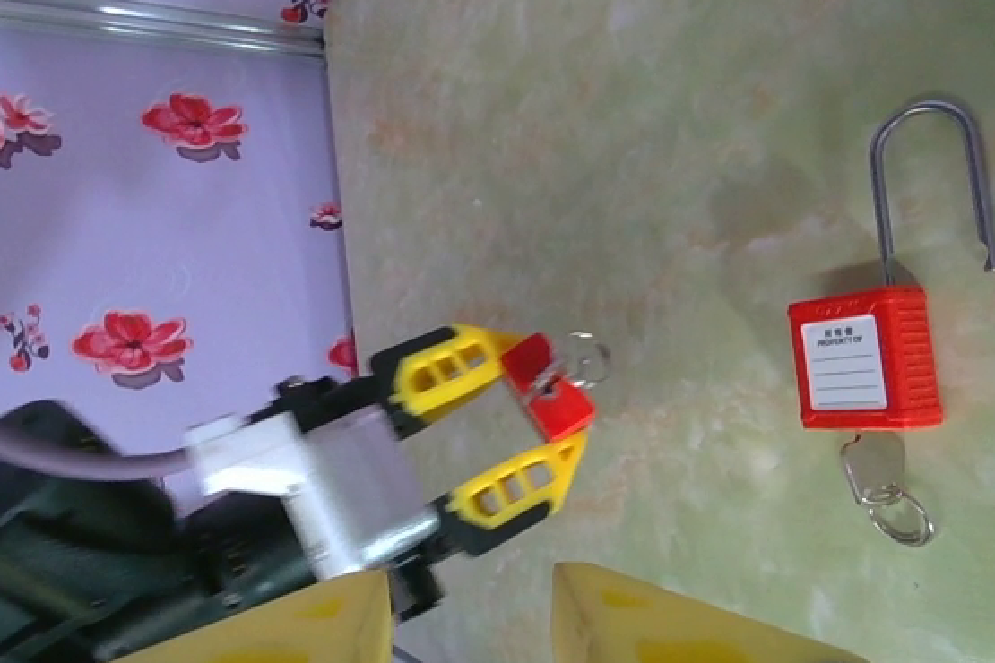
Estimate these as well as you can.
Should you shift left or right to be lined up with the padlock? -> Right.
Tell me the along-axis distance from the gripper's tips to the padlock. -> Approximately 5.2 inches.
